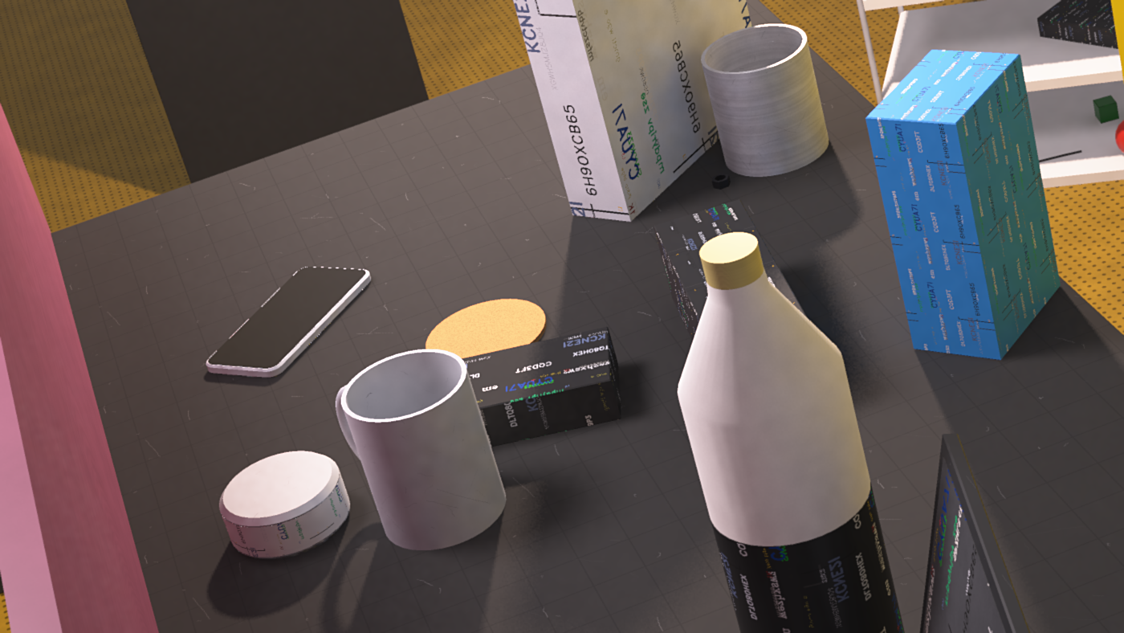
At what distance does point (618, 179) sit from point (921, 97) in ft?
1.245

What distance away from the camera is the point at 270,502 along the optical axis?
1749 mm

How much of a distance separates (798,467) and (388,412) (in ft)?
1.576

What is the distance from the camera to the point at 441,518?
5.589 ft

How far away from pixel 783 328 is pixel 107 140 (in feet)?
11.934

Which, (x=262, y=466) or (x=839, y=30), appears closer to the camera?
(x=262, y=466)

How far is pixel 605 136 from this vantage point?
200.8 centimetres

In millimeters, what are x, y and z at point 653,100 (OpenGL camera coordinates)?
(72, 171, -2049)

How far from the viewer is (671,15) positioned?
6.742ft

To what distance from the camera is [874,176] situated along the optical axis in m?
2.010

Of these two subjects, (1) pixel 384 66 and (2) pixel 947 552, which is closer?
(2) pixel 947 552

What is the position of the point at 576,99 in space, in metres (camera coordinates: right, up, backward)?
(0.011, 0.167, -2.004)

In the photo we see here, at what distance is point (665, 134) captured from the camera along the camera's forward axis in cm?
206.8

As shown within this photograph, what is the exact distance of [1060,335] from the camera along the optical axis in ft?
5.750

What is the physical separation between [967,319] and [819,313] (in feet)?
0.471

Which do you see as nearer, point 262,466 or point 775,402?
point 775,402

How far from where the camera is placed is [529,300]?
1976 millimetres
